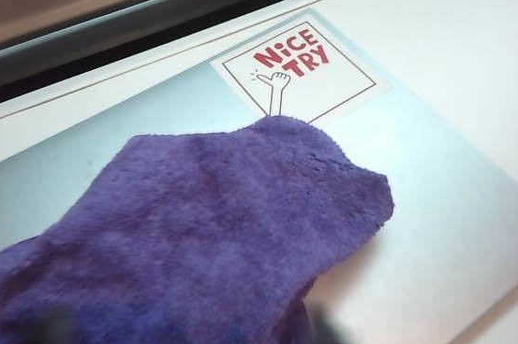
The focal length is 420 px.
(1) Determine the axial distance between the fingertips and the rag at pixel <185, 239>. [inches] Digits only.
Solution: 3.3
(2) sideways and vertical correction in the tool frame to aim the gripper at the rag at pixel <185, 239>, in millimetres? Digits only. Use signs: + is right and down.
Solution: -12, 52
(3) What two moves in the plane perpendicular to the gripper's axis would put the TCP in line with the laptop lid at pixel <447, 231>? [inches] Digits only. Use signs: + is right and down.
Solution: 5.1, 3.1
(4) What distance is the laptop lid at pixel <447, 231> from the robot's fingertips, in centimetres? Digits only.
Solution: 19.6
